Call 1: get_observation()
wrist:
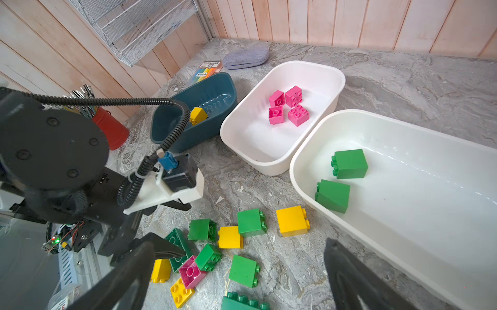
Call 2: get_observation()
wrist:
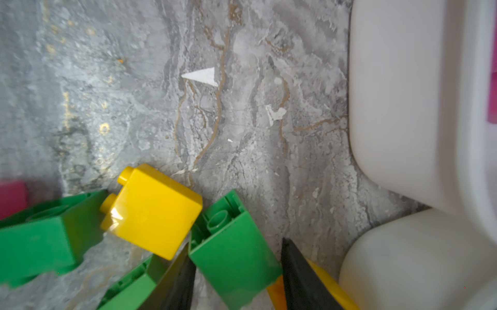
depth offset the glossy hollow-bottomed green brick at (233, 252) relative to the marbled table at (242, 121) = -1 in
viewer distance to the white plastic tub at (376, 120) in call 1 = 10 in
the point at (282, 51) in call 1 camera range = 21 in
